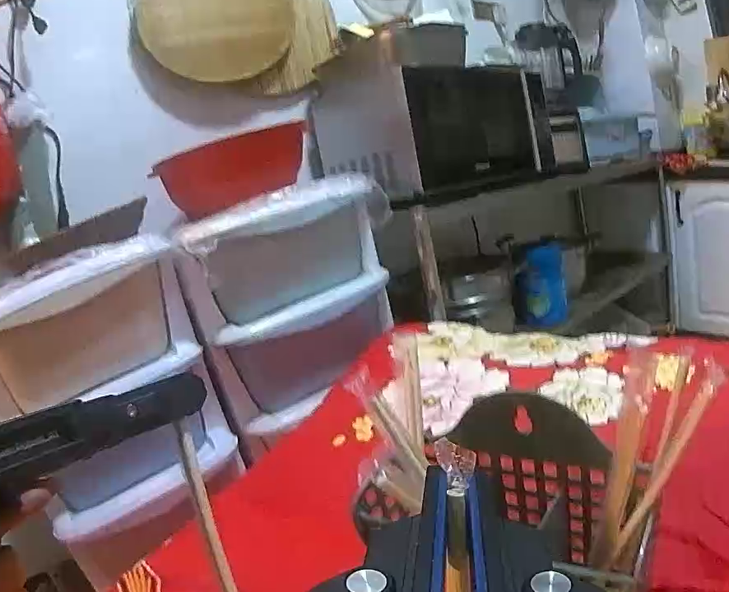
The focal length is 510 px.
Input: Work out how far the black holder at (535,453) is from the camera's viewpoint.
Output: Approximately 279 millimeters.
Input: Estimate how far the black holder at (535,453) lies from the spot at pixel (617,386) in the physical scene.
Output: The distance is about 285 millimeters.
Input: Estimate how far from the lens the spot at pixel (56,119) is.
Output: Around 839 millimeters.
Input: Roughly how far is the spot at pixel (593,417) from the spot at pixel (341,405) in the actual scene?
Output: 331 millimeters
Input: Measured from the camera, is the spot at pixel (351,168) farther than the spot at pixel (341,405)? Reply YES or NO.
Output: YES
